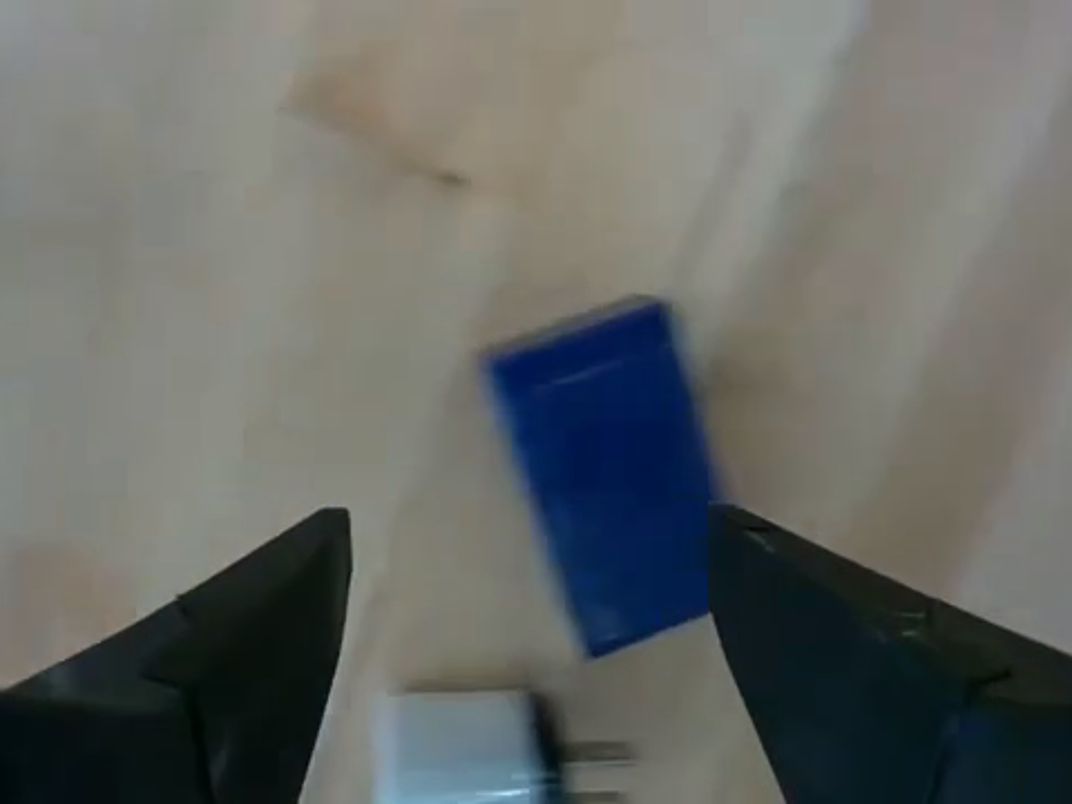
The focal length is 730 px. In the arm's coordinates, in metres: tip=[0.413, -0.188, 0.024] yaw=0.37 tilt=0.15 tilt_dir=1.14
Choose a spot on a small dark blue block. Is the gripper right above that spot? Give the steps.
Small dark blue block: at (604, 472)
Where the gripper would land: (497, 465)
Offset right in the image ≈ 0.017 m
Offset up in the image ≈ 0.002 m
Image right, in the arm's axes = (cos(yaw), sin(yaw)) = (cos(0.37), sin(0.37)) = (0.932, 0.362)
Image up, in the arm's axes = (-sin(yaw), cos(yaw)) = (-0.362, 0.932)
Move = offset right × image right + offset up × image up = 0.017 × (0.932, 0.362) + 0.002 × (-0.362, 0.932) = (0.015, 0.008) m
Target = tip + move = (0.413, -0.188) + (0.015, 0.008) = (0.428, -0.180) m
Distance to move = √(0.015² + 0.008²) = 0.017 m
Lined up (within 0.02 m)? 0.017 < 0.02, so yes
